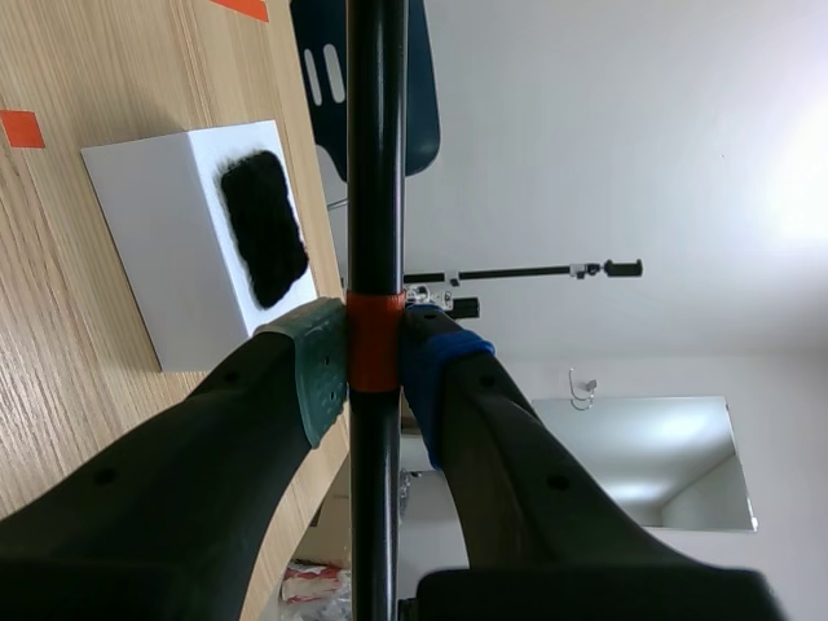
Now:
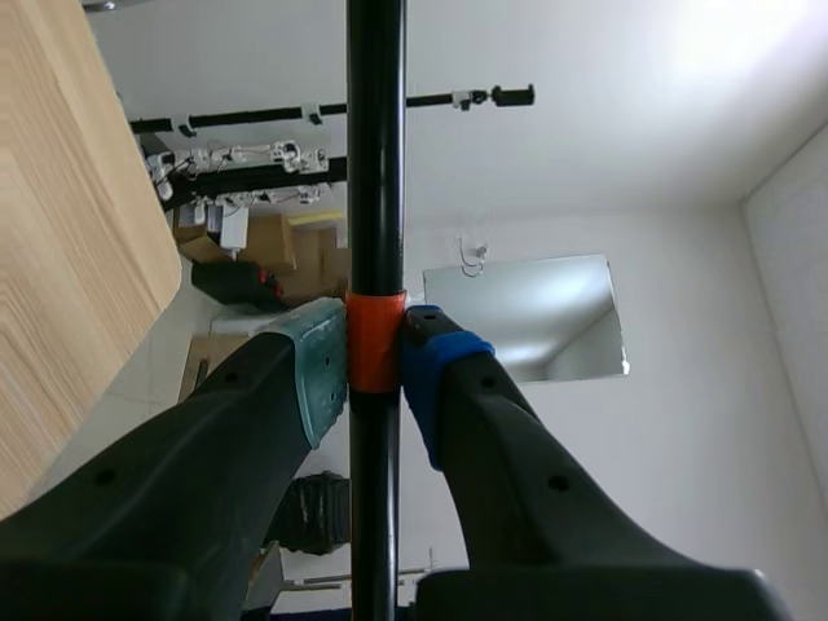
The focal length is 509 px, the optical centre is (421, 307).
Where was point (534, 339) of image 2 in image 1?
[648, 478]
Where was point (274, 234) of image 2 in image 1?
hidden
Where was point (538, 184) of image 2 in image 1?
[649, 323]
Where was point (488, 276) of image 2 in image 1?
[597, 409]
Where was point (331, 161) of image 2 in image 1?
[455, 301]
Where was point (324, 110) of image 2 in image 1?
[462, 276]
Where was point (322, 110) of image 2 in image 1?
[461, 276]
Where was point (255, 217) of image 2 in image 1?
hidden
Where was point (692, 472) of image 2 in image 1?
out of view
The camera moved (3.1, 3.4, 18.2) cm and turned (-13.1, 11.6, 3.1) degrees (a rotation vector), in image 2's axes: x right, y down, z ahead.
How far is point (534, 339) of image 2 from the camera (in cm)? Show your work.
In image 1: (648, 478)
Lens distortion: small
With the camera's turn undone = (648, 478) rotated by (13.1, -11.6, -3.1) degrees = (531, 340)
Disparity in x = 531 - 534 = -3 px, too small to triangulate
Estimated depth ≈ 248.6 cm
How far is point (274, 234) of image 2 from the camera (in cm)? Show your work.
In image 1: hidden, so can't triangulate
Estimated depth ≈ 218.2 cm
